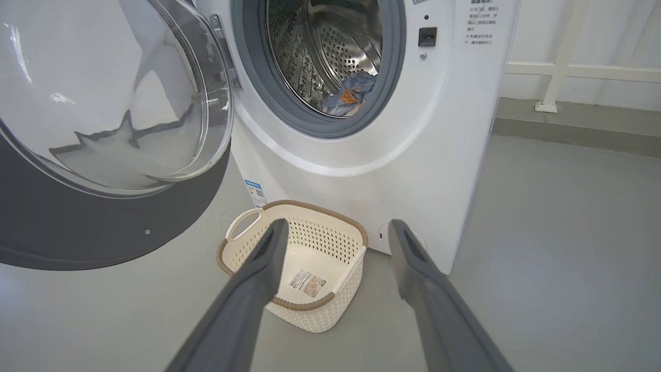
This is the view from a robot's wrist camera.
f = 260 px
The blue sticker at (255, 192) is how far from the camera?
roughly 73 centimeters
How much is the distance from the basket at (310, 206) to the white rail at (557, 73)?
roughly 97 centimeters
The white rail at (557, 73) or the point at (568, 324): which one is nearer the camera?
the point at (568, 324)
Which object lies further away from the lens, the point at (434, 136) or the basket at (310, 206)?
the basket at (310, 206)
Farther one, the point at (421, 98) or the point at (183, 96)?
the point at (183, 96)
